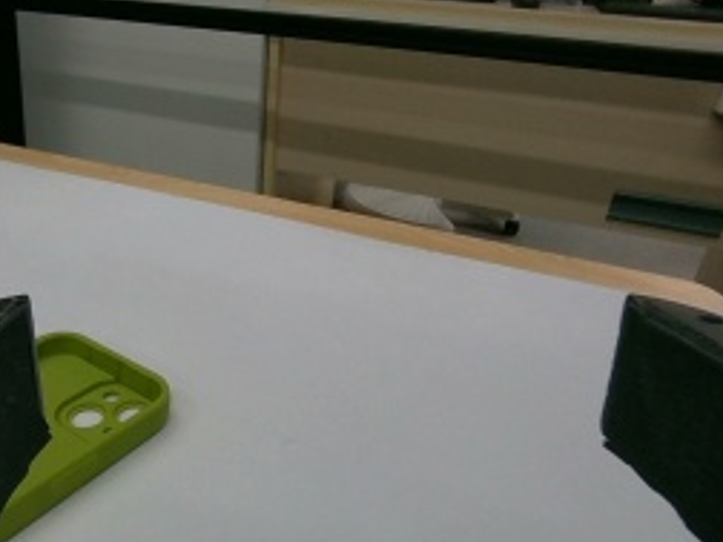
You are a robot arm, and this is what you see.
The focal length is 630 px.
Guess how far the spot at pixel 15,440 is from the lens. Use millimeters. 77 millimeters
Compared to the spot at pixel 589,379, how much farther from the lens is the spot at pixel 210,121? Use millimeters. 1250 millimeters
Is the spot at pixel 147,365 less than 100 millimeters away from where the picture was taken? No
Could you check which is nearer to the camera, the spot at pixel 578,187 or the spot at pixel 262,322? The spot at pixel 262,322
the depth at the spot at pixel 98,305? Use millimeters. 316 millimeters
